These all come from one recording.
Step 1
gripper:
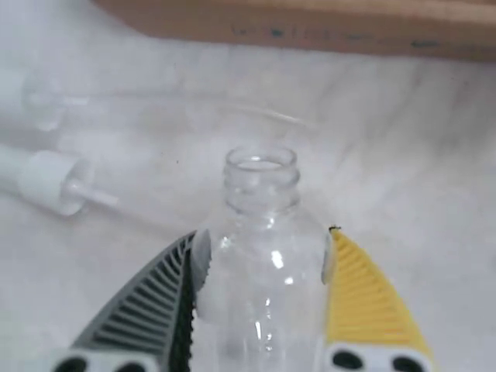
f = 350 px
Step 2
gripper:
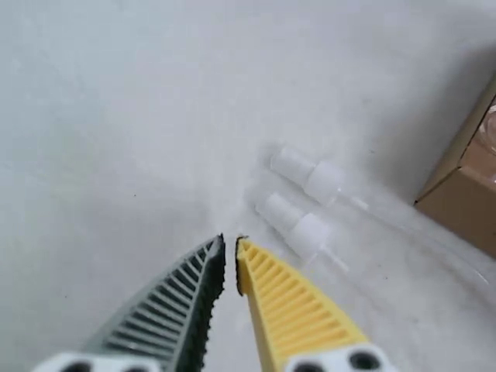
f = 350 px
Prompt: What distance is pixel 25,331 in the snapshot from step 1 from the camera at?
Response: 166mm.

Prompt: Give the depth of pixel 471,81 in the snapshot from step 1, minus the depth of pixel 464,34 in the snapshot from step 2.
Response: -97mm.

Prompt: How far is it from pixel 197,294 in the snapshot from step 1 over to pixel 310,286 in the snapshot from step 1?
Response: 41mm.

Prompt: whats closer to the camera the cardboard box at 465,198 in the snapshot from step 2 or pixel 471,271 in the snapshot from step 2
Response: The cardboard box at 465,198 in the snapshot from step 2.

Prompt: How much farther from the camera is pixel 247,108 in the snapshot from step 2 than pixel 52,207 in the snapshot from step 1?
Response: 66mm.

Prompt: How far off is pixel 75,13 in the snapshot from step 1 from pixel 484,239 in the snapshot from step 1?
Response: 181mm.

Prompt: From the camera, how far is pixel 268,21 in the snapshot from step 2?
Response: 231mm.

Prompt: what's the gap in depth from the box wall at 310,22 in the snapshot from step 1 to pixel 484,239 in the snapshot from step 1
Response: 41mm.

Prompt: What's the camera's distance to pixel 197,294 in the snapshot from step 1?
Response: 125mm.

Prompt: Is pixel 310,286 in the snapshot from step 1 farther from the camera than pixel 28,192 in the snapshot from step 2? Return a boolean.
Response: False

